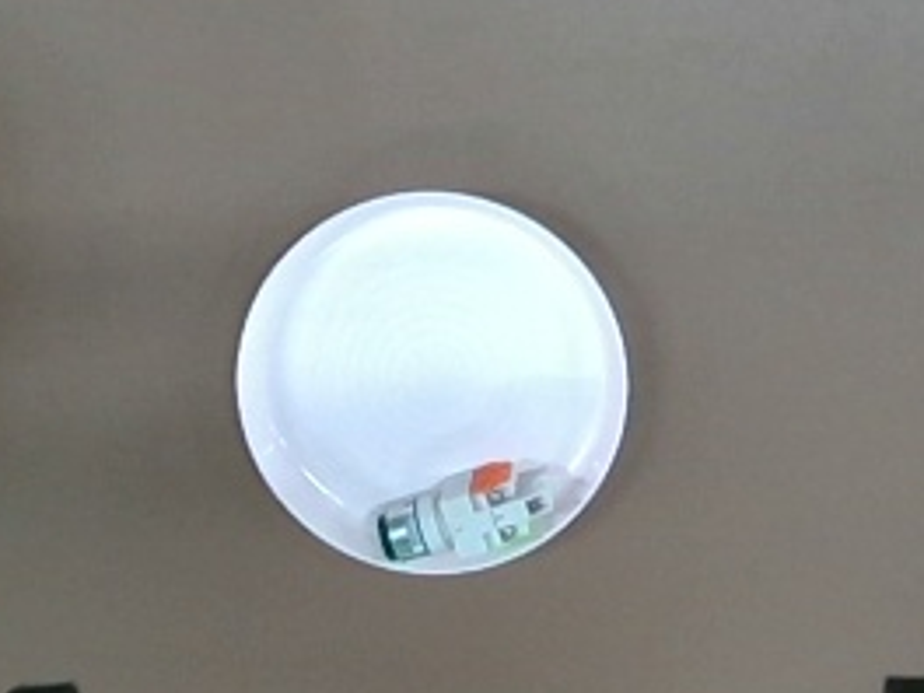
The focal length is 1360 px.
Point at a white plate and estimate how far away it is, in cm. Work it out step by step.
Pixel: (432, 337)
Opposite edges: (239, 383), (624, 383)
Apparent size = 624 - 239 = 385 px
Actual size: about 18.3 cm
Depth = focal length * actual size / apparent size = 1360 * 18.3 / 385 = 64.6 cm
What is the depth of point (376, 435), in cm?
65.5
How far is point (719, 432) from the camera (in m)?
0.657
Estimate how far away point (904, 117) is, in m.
0.637
